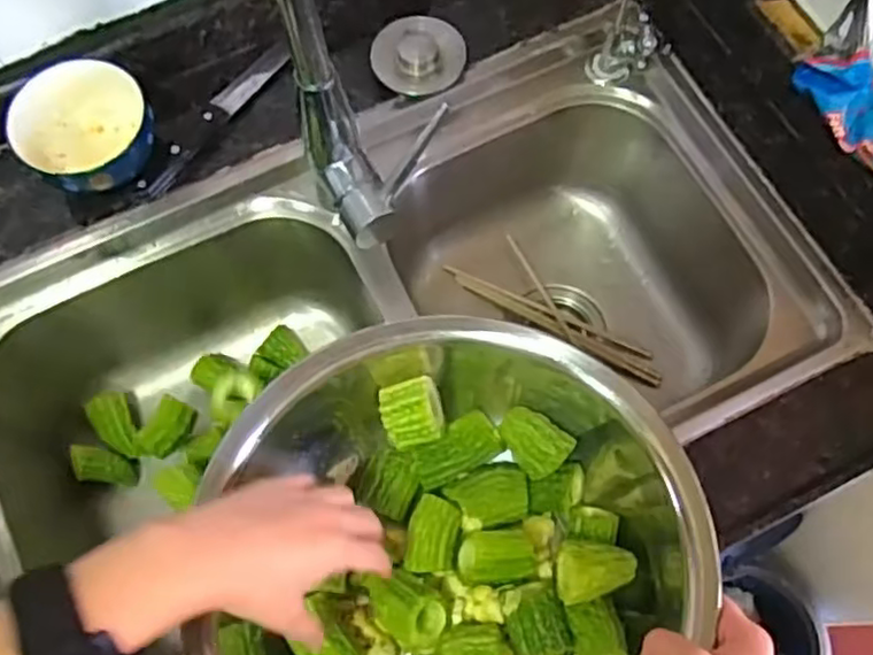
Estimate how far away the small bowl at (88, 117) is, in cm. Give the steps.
Endpoints: (4, 125), (153, 125)
Physical span ≈ 12.3 cm
Span in pixels = 153 - 4 = 149 px
Focal length ≈ 730 px
Depth = focal length * physical span / span in pixels = 730 * 12.3 / 149 = 60.3 cm
